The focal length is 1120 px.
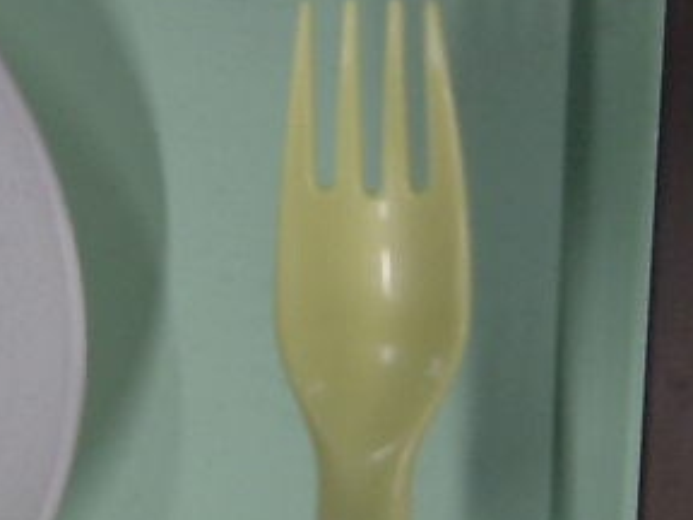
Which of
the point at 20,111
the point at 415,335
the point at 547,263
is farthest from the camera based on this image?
the point at 547,263

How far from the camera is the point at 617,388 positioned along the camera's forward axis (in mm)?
238

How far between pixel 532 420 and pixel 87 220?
0.102 meters

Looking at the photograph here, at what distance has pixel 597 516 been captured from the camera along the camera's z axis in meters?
0.244

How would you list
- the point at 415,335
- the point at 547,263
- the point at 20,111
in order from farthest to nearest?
the point at 547,263 → the point at 20,111 → the point at 415,335

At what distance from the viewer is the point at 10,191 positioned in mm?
203

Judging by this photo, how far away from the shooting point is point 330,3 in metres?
0.219

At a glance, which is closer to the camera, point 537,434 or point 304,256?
point 304,256

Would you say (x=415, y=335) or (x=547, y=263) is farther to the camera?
(x=547, y=263)

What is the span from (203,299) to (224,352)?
12mm

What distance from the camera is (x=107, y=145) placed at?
21.9 centimetres

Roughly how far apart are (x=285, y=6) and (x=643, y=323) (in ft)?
0.315

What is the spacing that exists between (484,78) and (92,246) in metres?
0.085

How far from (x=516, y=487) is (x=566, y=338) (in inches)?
1.36

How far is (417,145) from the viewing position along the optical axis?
160 mm

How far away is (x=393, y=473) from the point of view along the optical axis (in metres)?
0.154

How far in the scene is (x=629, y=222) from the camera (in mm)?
229

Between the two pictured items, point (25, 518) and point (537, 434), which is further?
point (537, 434)

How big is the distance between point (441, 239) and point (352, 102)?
0.023 metres

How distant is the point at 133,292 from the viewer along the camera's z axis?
0.738ft

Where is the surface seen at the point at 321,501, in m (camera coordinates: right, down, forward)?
(-0.004, 0.034, 0.157)

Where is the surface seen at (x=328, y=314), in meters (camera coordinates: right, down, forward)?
(-0.003, 0.008, 0.155)

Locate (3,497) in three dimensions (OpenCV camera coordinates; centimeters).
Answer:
(-6.9, 4.8, 22.0)
